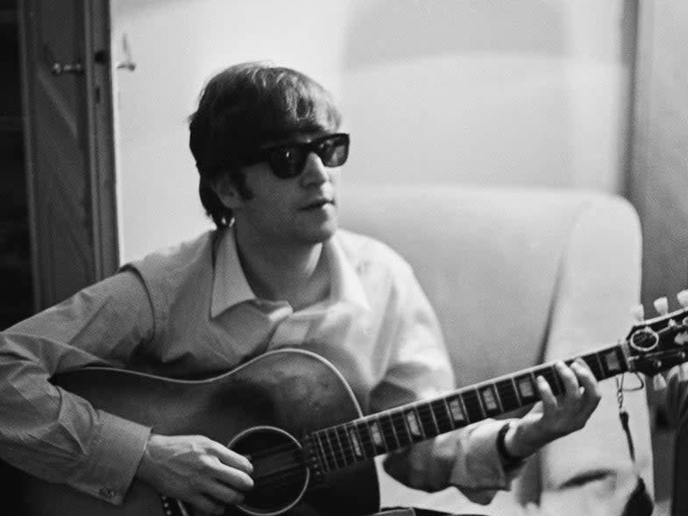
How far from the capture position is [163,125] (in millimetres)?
2522

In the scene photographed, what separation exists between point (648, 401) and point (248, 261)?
3.50ft

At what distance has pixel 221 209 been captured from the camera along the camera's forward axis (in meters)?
2.09

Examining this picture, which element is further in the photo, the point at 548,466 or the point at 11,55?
the point at 11,55

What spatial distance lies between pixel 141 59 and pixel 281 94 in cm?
67

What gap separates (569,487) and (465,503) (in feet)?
0.80

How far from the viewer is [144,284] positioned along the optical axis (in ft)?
6.52

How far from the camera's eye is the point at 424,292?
7.61 feet

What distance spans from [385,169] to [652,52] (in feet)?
2.00

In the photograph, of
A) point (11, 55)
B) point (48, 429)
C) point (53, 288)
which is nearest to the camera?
point (48, 429)

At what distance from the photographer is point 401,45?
266 cm

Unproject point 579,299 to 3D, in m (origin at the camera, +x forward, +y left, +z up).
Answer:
(2.21, -0.42, -0.07)

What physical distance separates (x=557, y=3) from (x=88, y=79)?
1012 millimetres

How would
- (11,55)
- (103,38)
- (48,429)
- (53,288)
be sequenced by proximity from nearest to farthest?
1. (48,429)
2. (103,38)
3. (53,288)
4. (11,55)

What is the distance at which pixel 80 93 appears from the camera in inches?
102

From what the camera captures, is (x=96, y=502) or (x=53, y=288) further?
(x=53, y=288)

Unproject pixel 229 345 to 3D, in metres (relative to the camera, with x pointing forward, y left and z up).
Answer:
(2.01, 0.18, -0.14)

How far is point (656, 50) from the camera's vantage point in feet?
8.53

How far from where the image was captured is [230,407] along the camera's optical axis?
1916 millimetres

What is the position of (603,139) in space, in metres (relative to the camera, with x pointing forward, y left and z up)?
(2.75, -0.57, 0.26)

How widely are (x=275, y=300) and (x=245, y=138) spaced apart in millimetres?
276

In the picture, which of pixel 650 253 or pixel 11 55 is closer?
pixel 650 253

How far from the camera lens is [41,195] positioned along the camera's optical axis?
11.3ft
